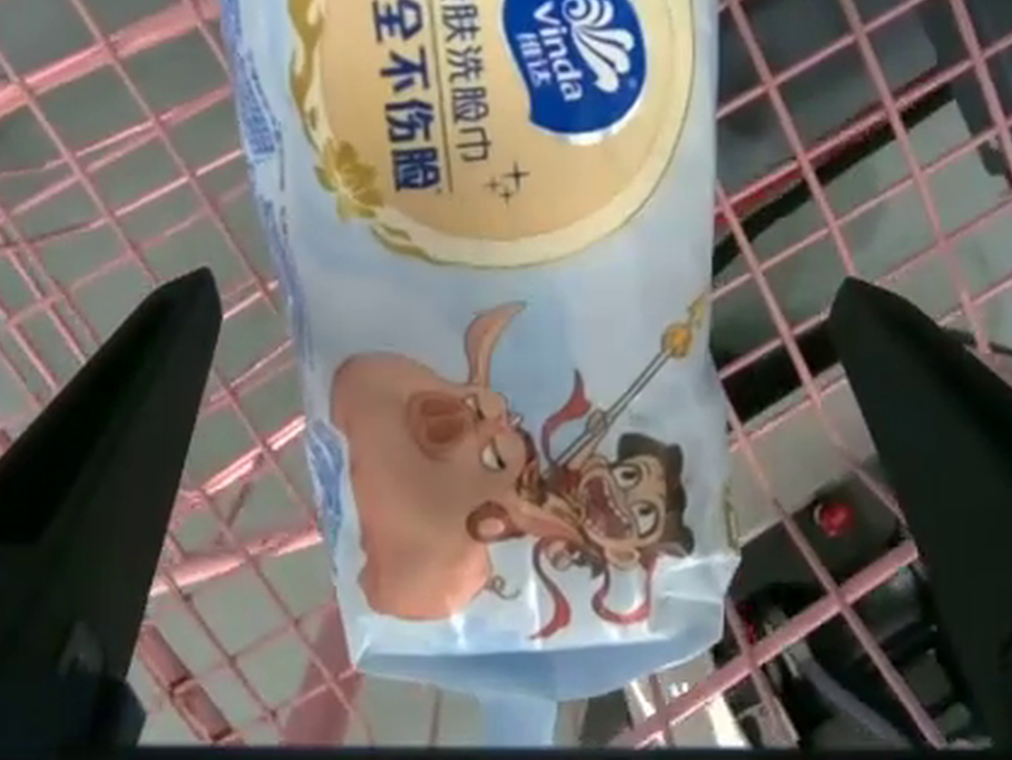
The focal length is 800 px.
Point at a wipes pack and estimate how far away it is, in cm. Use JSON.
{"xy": [468, 25], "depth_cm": 10.5}
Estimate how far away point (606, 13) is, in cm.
10.6
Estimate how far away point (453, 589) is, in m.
0.125
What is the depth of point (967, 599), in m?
0.096
